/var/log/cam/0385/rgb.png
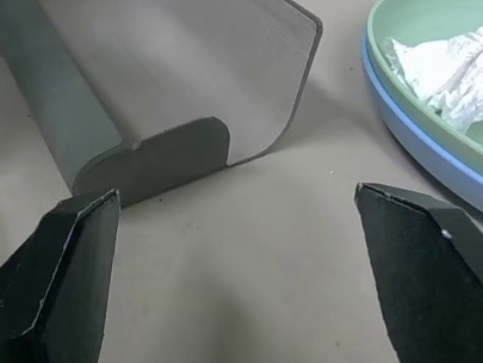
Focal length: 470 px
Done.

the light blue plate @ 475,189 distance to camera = 0.162 m
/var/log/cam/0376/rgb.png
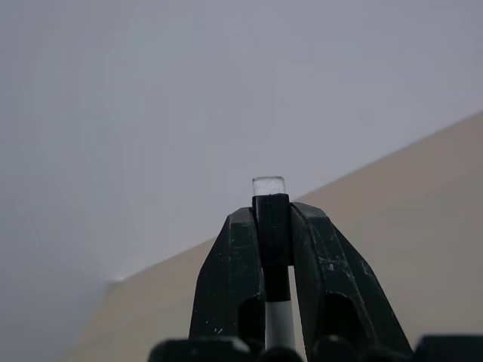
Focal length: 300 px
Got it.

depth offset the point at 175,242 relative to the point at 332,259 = 0.588 m
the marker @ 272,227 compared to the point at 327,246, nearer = the point at 327,246
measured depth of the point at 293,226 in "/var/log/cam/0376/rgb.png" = 0.093 m
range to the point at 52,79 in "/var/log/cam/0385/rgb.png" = 0.159 m
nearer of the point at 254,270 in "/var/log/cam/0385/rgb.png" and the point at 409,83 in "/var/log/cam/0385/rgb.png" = the point at 254,270 in "/var/log/cam/0385/rgb.png"
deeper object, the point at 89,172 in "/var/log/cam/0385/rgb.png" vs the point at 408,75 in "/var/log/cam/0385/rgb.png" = the point at 408,75 in "/var/log/cam/0385/rgb.png"
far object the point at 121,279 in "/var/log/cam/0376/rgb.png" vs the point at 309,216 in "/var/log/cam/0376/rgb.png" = the point at 121,279 in "/var/log/cam/0376/rgb.png"
